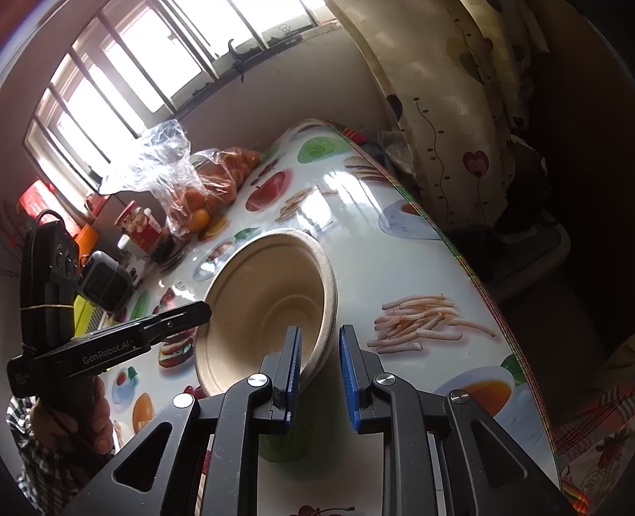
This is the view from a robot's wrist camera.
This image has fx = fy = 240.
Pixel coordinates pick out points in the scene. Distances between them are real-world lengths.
* **line length the spot at <427, 290> to the spot at <426, 103>:** 29.3 cm
* **the spot at <331, 358> depth from viewpoint:** 16.0 cm
* **the spot at <472, 122> vs the spot at <289, 314> nearer:** The spot at <289, 314>
* **distance from camera to the spot at <427, 290>:** 15.1 cm
* **the spot at <404, 322> depth value:** 14.7 cm
* **camera range to the spot at <341, 69>:** 43.6 cm
* **the spot at <426, 103> camera distance:** 26.7 cm
* **estimated 3D distance, the spot at <472, 122> to the spot at <341, 69>:** 36.8 cm
